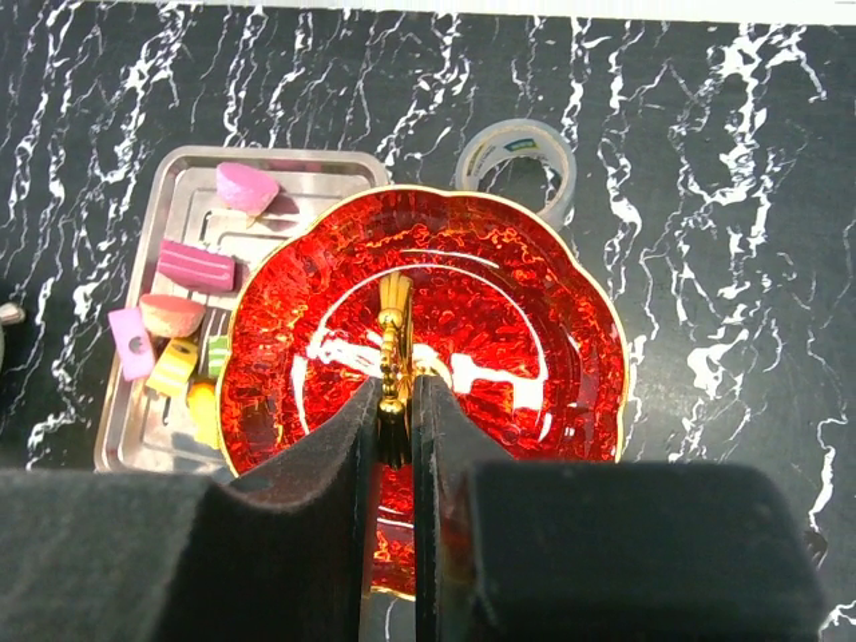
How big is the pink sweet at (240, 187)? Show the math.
Physical size ≈ 5.0 cm
Edge pixels: (217, 177), (271, 200)
Size in the image = √((271 − 217)² + (200 − 177)²) = 59 px
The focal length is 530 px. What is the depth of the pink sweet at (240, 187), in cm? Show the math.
Distance = focal length × physical size / size in the image = 530 × 5.0 / 59 = 44.9 cm
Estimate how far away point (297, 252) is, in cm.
21.5
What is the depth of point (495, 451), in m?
0.088
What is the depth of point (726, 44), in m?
0.432
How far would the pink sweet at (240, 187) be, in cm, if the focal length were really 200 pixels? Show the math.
Distance = focal length × physical size / size in the image = 200 × 5.0 / 59 = 16.9 cm
